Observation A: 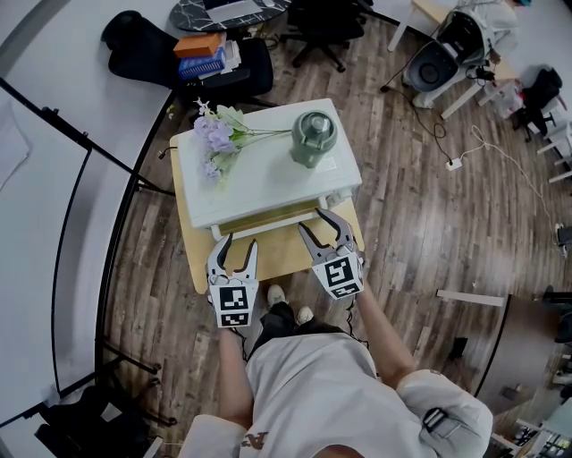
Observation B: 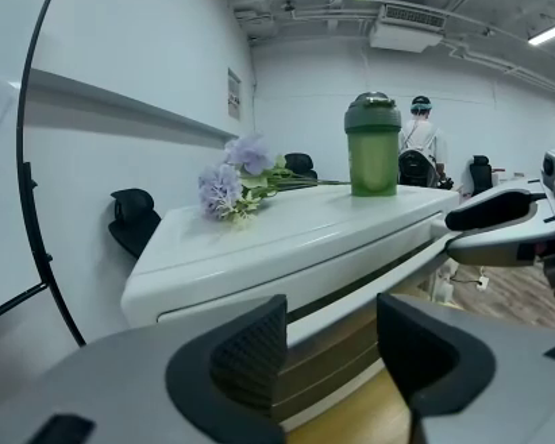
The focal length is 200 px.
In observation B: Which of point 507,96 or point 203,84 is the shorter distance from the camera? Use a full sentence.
Of point 507,96 and point 203,84, the camera is closer to point 203,84.
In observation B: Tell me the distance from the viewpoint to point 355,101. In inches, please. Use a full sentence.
The distance from the camera to point 355,101 is 9.4 inches.
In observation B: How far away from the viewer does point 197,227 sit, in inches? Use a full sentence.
The depth of point 197,227 is 8.8 inches.
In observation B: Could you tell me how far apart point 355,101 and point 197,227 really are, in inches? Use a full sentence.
The distance from point 355,101 to point 197,227 is 10.1 inches.
